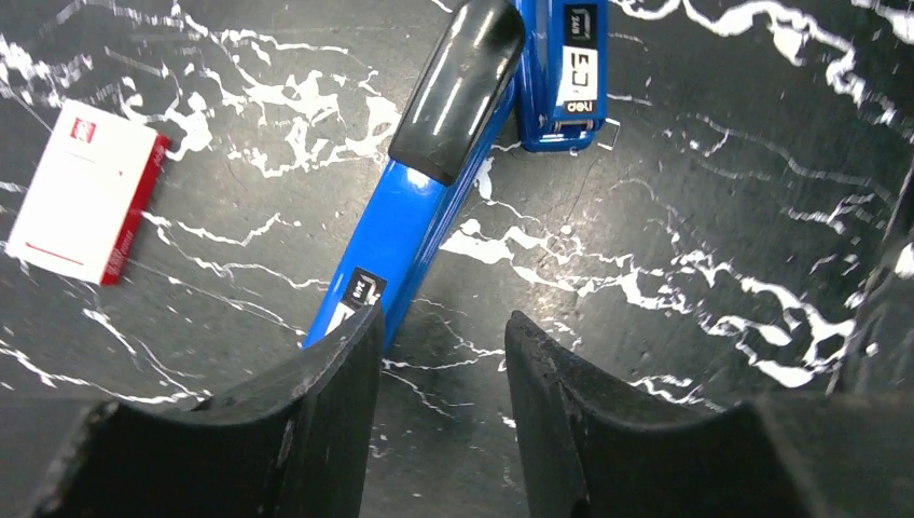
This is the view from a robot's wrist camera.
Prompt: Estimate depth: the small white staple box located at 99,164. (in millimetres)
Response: Looking through the camera, the small white staple box located at 99,164 is about 191 mm away.

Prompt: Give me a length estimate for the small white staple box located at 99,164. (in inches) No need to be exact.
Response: Judging from the image, the small white staple box located at 99,164 is about 3 in long.

